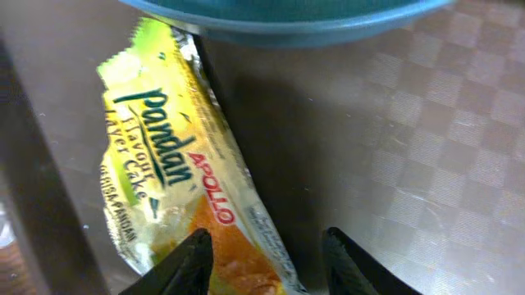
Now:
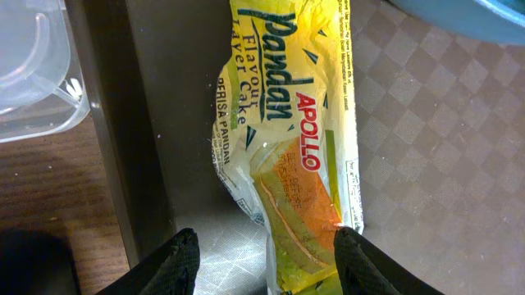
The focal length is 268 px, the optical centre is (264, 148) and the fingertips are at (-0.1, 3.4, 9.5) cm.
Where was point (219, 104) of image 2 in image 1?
[105, 189]
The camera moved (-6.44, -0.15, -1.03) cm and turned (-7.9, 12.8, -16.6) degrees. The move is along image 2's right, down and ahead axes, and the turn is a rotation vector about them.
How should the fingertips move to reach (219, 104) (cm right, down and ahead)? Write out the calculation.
In image 1: (105, 189)
Lens distortion: small
With the camera's turn undone = (105, 189) rotated by (7.9, -12.8, 16.6) degrees = (10, 91)
Shift in x = 10 - 219 = -209 px
Pixels from centre = 10 - 264 = -254 px
Depth = (focal length × move right - pixels from centre × move ahead) / shift = (268 × (-6.44) - (-254) × (-1.03)) / (-209) = (-1725.92 - 261.62) / (-209) = -1987.54 / (-209) = 9.5 cm
Right of the camera = (x - centre x) × depth / focal length = (219 - 264) × 9.5 / 268 = -1.6 cm
Down from the camera = (y - centre y) × depth / focal length = (104 - 148) × 9.5 / 268 = -1.6 cm
From the fingertips = (right, down, depth) - fingertips = (-1.6, -1.6, 9.5) - (-0.1, 3.4, 9.5) = (-1.5, -5.0, 0.0) cm
Between the fingers? no
